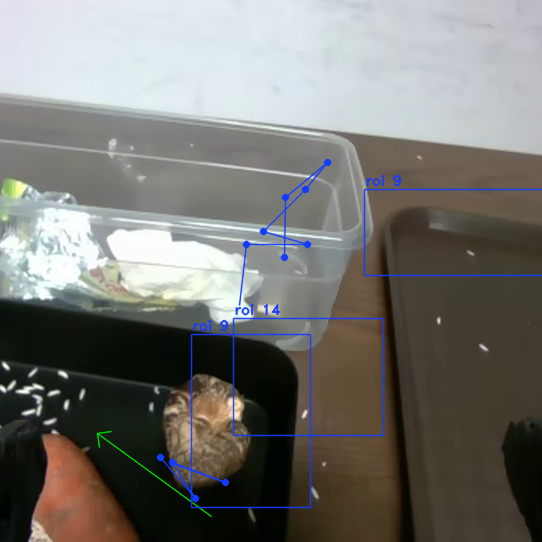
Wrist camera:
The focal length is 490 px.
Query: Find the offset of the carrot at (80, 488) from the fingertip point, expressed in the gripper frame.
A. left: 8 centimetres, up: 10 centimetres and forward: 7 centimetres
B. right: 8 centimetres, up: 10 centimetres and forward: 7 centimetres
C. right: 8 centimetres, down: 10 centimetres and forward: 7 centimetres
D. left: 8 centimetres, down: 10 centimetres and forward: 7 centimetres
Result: D. left: 8 centimetres, down: 10 centimetres and forward: 7 centimetres
